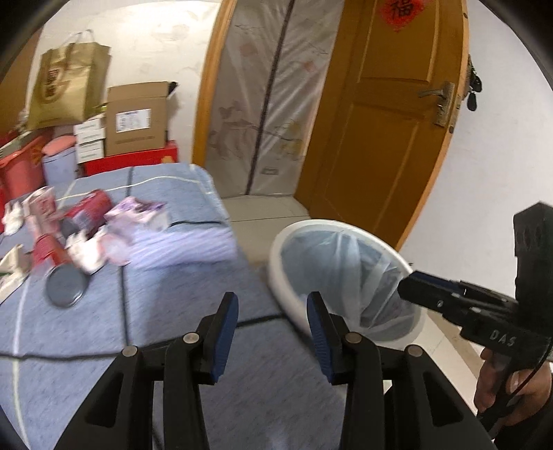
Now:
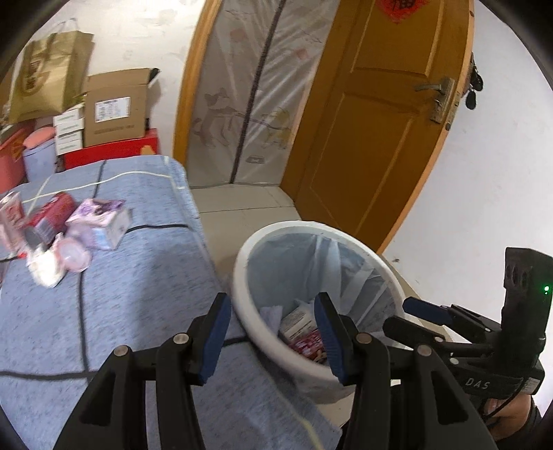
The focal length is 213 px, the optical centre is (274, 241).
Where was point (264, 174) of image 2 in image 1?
[278, 185]
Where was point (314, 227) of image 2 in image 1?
[335, 225]
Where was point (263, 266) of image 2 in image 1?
[291, 259]
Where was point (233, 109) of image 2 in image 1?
[246, 121]
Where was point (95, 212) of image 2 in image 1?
[136, 209]
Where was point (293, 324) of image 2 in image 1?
hidden
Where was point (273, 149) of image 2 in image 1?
[286, 160]
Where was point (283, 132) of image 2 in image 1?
[295, 144]
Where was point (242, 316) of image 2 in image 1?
[280, 296]
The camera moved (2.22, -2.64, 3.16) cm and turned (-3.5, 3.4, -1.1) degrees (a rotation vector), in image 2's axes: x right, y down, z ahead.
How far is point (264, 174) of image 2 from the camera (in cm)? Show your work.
In image 1: (278, 185)
Lens distortion: small
Without the rotation = (278, 185) rotated by (3.5, -3.4, 1.1) degrees = (267, 171)
Disparity in x = 267 − 264 = 3 px, too small to triangulate
Depth by eye ≈ 153.8 cm
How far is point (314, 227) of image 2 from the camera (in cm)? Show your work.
In image 1: (335, 225)
Lens distortion: small
Without the rotation = (335, 225) rotated by (3.5, -3.4, 1.1) degrees = (322, 213)
Disparity in y = 213 − 227 = -14 px
Pixels from centre = 213 − 241 = -28 px
Depth = (focal length × move down − pixels from centre × move ahead) ÷ disparity = (213 × (-2.64) − (-28) × 3.16) ÷ (-14) = (-562.32 − (-88.48)) ÷ (-14) = -473.84 ÷ (-14) = 33.8 cm
